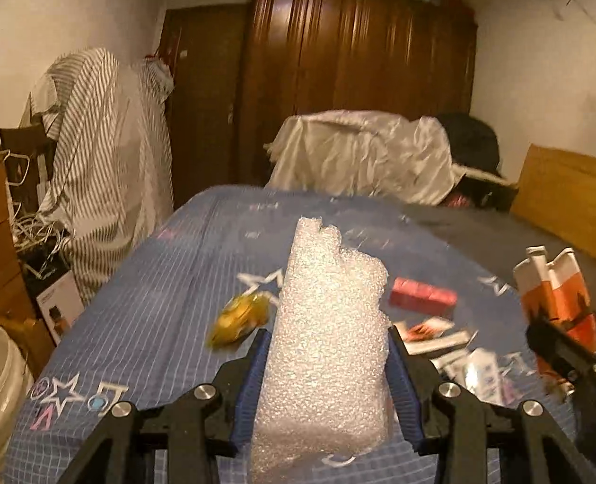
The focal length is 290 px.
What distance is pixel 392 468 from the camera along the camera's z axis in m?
0.199

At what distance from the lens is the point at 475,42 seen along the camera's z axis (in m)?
1.779

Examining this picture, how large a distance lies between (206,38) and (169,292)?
102.54 inches

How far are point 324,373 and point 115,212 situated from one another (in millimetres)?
1391

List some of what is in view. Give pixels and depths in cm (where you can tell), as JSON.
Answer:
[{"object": "yellow wrapper", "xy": [241, 318], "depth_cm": 38.4}, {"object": "red box", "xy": [423, 292], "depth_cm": 50.3}, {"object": "blue checked bed cover", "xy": [136, 332], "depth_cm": 36.5}, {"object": "bag", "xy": [557, 285]}]

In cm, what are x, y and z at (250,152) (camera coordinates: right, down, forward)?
(-35.2, -65.3, 203.6)

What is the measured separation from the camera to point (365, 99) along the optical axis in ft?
6.415

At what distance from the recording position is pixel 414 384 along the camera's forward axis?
73 mm

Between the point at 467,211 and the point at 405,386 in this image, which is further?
the point at 467,211

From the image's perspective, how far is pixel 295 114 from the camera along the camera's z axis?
1.966m

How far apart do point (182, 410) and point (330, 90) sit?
7.232ft

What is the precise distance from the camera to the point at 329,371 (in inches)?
3.81

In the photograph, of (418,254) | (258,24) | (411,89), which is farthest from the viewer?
(411,89)

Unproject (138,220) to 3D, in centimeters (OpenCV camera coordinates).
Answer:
(-85.4, -13.3, 138.8)

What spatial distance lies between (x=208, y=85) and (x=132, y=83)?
98.3cm

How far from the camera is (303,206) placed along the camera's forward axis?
3.628 ft

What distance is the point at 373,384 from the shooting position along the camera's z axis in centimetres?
9.3

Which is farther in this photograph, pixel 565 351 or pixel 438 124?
pixel 438 124
